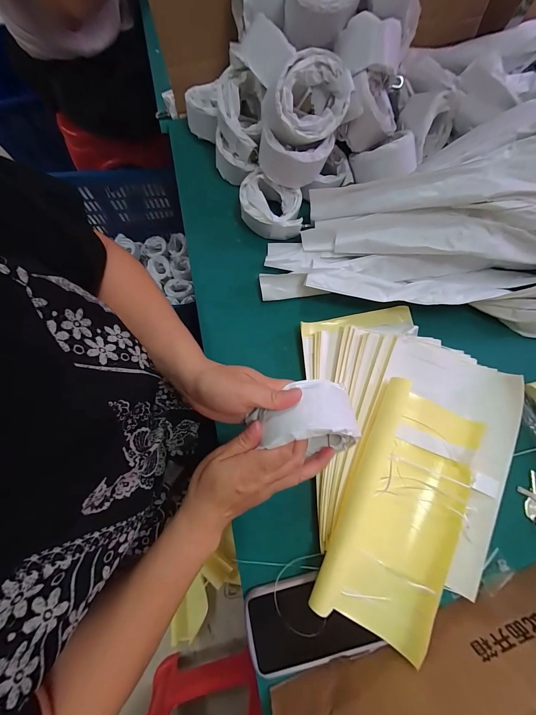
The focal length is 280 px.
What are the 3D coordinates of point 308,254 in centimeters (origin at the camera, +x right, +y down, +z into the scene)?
(6.1, -16.1, 42.5)

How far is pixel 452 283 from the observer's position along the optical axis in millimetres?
412

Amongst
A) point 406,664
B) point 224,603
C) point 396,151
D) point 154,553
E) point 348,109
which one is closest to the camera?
point 154,553

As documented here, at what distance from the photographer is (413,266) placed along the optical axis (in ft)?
1.37

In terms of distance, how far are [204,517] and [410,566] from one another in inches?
9.87

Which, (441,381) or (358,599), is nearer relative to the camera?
(358,599)

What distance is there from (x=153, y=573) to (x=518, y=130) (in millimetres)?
684

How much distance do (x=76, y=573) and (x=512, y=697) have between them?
1.263ft

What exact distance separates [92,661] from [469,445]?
1.459 feet

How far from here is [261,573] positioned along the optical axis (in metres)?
0.35

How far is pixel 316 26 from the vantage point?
0.34 meters

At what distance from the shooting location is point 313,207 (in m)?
0.42

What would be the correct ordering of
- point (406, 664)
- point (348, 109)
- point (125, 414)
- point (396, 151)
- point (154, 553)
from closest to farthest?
point (125, 414) → point (154, 553) → point (406, 664) → point (348, 109) → point (396, 151)

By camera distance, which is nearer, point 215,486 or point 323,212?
point 215,486

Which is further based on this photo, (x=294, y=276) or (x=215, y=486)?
(x=294, y=276)

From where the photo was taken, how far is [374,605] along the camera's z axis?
336mm

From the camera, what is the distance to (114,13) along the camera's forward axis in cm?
59.7

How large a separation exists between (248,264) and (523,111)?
44.9cm

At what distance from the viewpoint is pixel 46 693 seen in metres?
0.22

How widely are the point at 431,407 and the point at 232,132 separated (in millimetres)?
488

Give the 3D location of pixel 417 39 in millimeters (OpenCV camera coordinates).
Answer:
(259, -554, 464)

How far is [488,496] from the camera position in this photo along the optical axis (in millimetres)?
356

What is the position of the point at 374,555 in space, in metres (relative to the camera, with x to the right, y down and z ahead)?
(0.126, 0.233, 0.347)
